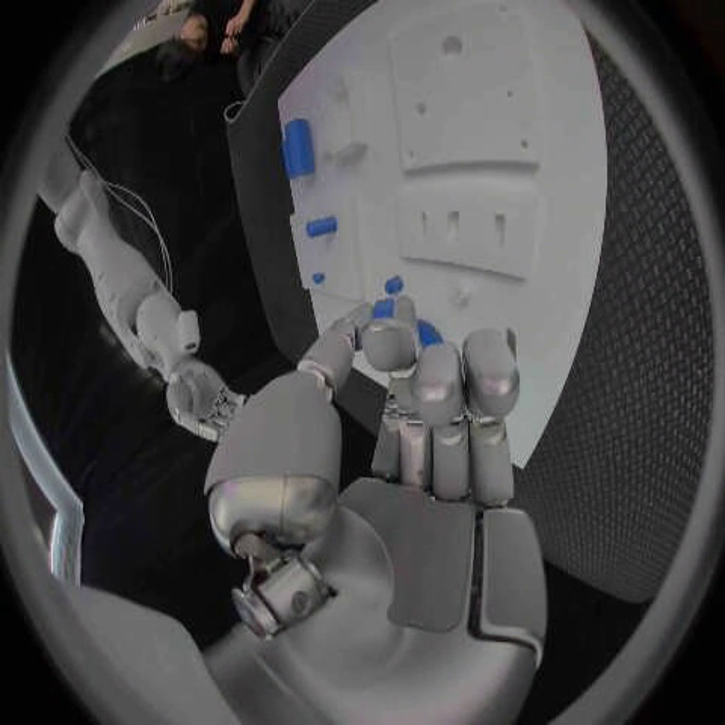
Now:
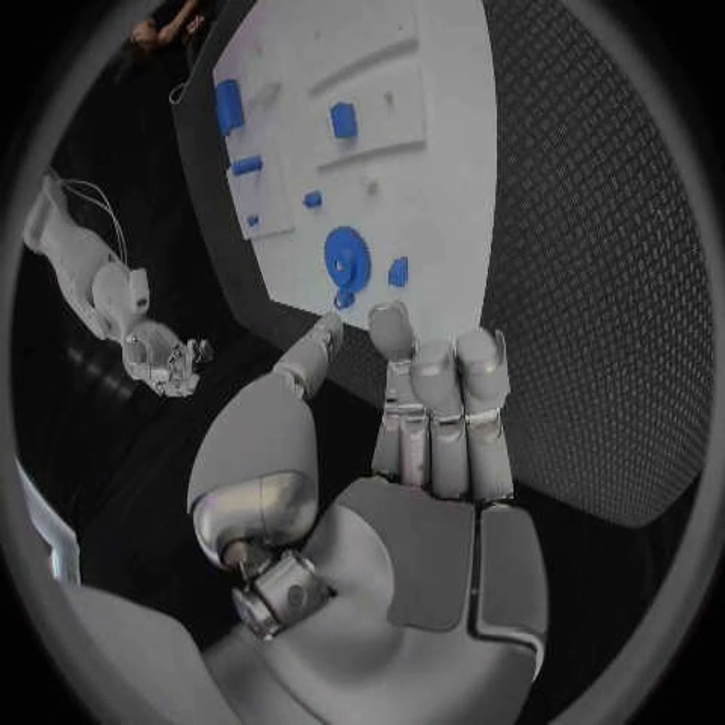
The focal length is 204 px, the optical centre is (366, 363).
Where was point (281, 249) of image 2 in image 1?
[346, 314]
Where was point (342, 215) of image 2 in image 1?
[424, 312]
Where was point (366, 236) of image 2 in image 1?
[446, 340]
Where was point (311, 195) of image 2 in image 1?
[392, 281]
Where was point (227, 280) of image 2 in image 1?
[274, 311]
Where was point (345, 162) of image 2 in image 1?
[436, 263]
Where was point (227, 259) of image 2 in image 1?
[278, 293]
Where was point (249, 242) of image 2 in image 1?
[308, 291]
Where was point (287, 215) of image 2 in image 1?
[359, 287]
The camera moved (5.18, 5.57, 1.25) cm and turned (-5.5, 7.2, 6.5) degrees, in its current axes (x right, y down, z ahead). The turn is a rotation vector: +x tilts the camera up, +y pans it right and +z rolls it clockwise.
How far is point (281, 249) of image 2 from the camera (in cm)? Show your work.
In image 1: (346, 314)
Lens distortion: too large to triangulate
Estimated depth ≈ 27.3 cm
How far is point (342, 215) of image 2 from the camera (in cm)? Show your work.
In image 1: (424, 312)
Lens distortion: too large to triangulate
Estimated depth ≈ 18.8 cm
